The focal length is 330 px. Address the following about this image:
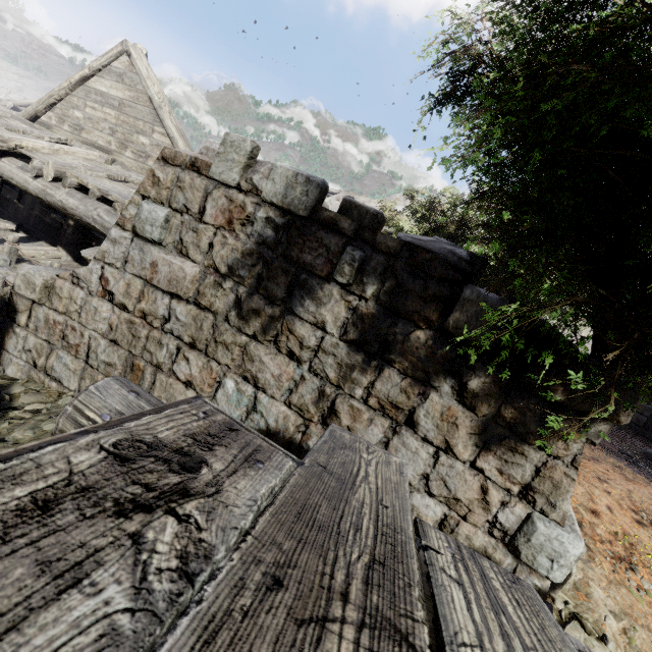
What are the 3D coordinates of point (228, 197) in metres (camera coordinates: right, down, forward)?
(-0.95, -1.26, 3.19)

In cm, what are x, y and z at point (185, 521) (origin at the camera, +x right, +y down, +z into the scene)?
(-31, 43, 72)

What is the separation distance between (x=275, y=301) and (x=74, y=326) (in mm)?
2642

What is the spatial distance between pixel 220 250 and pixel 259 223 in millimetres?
489

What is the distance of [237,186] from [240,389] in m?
1.98

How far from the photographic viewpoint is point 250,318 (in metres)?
3.19

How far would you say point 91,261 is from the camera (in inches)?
147

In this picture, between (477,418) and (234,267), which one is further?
(234,267)

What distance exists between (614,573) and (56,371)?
728 cm

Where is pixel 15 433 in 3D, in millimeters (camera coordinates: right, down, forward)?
(-2910, 1008, 3059)

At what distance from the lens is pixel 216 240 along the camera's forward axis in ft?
10.7

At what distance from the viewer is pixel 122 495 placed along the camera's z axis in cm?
70

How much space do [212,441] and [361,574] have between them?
1.89 feet

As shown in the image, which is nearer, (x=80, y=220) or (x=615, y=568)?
(x=615, y=568)

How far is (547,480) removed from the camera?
2.47m

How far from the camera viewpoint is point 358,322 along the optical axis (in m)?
2.87

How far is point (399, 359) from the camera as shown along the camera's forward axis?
2770 millimetres

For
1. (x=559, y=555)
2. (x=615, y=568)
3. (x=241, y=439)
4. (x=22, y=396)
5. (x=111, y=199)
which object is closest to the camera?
(x=241, y=439)

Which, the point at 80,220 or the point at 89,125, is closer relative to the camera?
the point at 80,220

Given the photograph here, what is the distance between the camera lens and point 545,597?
2539 millimetres

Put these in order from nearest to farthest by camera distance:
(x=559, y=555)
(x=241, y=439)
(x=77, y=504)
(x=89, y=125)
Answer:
(x=77, y=504), (x=241, y=439), (x=559, y=555), (x=89, y=125)

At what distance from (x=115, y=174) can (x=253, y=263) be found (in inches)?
278

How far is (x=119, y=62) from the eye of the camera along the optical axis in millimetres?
9117
